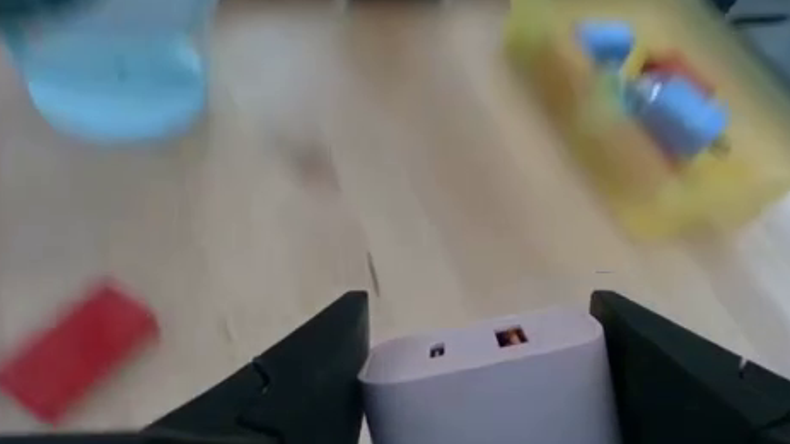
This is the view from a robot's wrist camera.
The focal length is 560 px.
(1) Judging by the image, how wide do you think the red block at (75,352) is, in cm? Leave out the unit.
Solution: 3.4
